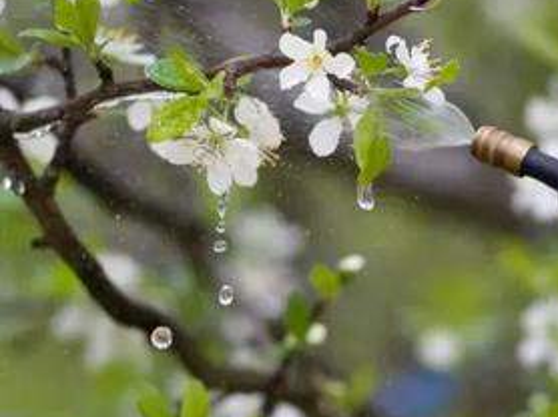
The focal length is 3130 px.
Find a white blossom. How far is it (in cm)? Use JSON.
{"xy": [227, 147], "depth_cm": 90.2}
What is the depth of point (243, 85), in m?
0.914
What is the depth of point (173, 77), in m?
0.874
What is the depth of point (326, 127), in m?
0.902
